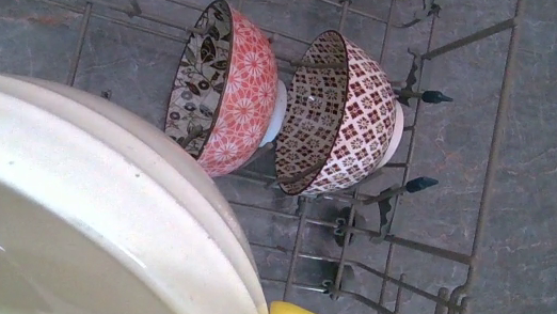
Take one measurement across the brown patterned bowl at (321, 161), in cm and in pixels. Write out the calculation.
Physical span: about 9.3 cm
Edge pixels: (321, 192), (357, 47)
Apparent span = sqrt((357 - 321)^2 + (192 - 47)^2) = 149 px
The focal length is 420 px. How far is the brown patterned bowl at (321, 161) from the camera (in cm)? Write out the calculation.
Depth = focal length * physical span / apparent span = 420 * 9.3 / 149 = 26.2 cm
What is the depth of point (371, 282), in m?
0.400
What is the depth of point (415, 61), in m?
0.339
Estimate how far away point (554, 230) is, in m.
0.463
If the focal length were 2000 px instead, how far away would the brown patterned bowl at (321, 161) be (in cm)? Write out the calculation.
Depth = focal length * physical span / apparent span = 2000 * 9.3 / 149 = 124.8 cm
